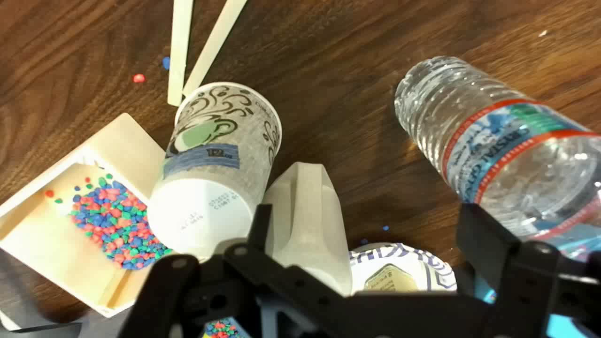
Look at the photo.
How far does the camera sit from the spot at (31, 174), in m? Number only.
0.314
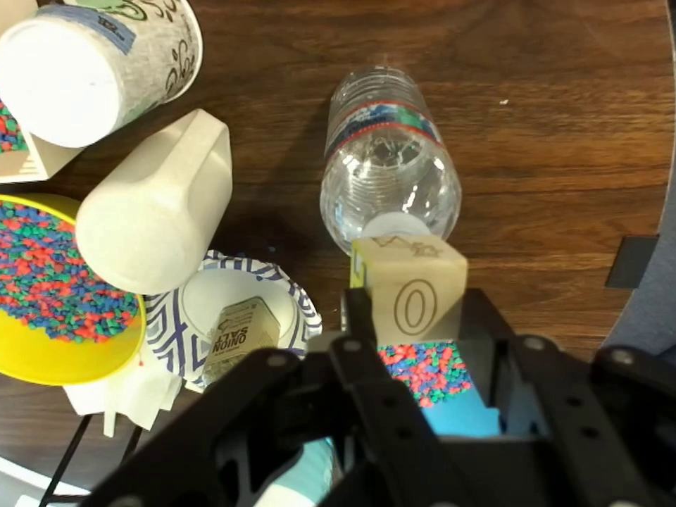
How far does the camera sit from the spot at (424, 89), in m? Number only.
0.359
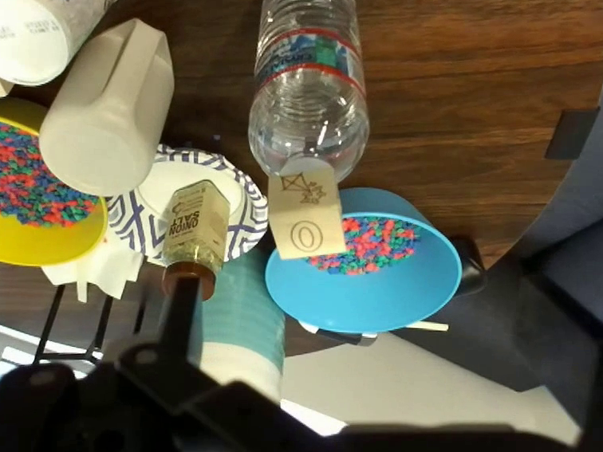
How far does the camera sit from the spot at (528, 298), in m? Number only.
0.159
